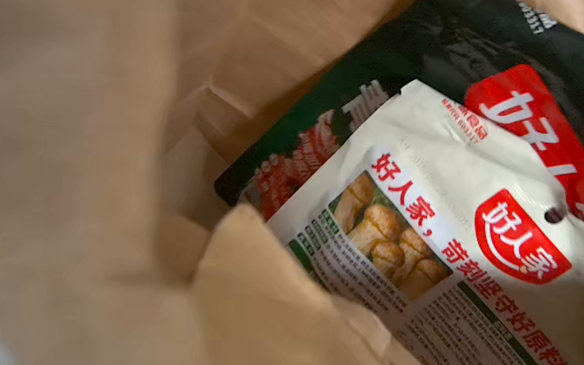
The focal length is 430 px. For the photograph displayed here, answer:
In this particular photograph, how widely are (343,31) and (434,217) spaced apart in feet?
0.278

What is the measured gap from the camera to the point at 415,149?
169mm

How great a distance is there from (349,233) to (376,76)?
0.064 metres

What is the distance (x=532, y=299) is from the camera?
0.165m

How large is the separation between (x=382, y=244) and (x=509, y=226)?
0.053m

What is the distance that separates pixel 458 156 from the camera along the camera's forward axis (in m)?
0.166

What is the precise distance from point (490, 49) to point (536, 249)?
0.259 ft

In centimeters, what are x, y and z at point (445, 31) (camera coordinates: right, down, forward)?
(6.2, -5.7, 16.3)

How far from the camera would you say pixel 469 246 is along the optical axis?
16.8 centimetres

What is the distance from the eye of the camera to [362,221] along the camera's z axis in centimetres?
18.1

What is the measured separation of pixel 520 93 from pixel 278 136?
107 millimetres

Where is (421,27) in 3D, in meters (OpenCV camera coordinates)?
(0.053, -0.059, 0.166)

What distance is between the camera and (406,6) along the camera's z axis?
6.70 inches

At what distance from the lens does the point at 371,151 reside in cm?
17.3

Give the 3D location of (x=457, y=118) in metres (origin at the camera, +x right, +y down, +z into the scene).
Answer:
(0.068, -0.024, 0.164)

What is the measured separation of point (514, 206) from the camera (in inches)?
6.32

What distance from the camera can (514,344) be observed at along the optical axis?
0.560 ft

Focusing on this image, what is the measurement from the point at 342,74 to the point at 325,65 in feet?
0.051
